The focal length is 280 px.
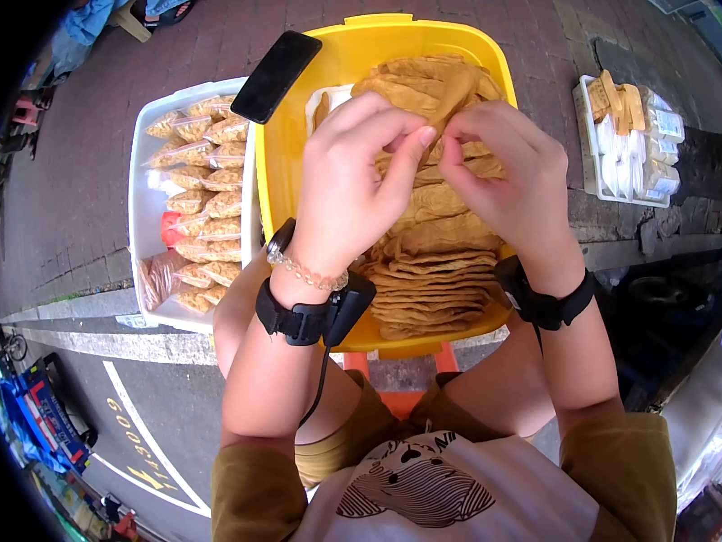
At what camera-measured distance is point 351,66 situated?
1.547 feet

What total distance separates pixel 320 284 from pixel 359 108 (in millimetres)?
115

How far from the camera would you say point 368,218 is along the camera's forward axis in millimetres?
163

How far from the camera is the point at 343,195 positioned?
0.151m

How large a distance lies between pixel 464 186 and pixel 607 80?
77.2cm

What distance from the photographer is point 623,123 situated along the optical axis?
16.35 inches

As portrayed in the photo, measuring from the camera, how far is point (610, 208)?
0.613 m

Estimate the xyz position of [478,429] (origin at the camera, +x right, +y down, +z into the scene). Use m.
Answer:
(0.165, 0.234, 0.331)

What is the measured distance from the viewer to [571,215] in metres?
0.646

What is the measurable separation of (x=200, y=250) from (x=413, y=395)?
60.5cm

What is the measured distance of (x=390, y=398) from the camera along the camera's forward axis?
1.803ft

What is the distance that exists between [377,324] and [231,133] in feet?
1.723

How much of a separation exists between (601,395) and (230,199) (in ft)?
2.340

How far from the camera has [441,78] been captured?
0.393 metres

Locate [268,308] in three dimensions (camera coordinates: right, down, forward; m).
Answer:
(-0.067, 0.026, 0.190)

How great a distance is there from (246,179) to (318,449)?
0.498 m

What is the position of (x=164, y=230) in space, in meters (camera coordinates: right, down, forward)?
(-0.585, -0.122, 0.659)

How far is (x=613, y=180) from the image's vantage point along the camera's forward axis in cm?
48.5
